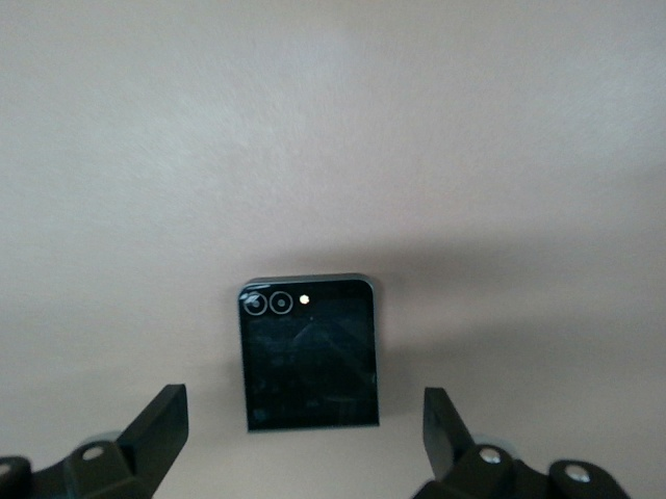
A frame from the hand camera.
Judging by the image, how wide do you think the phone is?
6.9 centimeters
